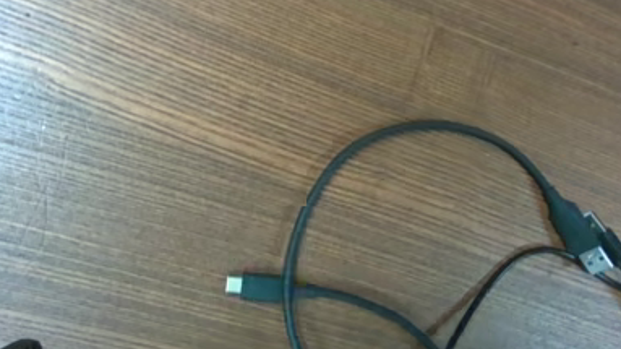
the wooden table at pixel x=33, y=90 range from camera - 225 mm
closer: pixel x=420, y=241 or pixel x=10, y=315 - pixel x=10, y=315
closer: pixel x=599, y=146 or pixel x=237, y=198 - pixel x=237, y=198
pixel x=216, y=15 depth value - 245 mm
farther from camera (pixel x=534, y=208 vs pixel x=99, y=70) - pixel x=534, y=208
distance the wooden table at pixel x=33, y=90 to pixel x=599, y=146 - 285 mm
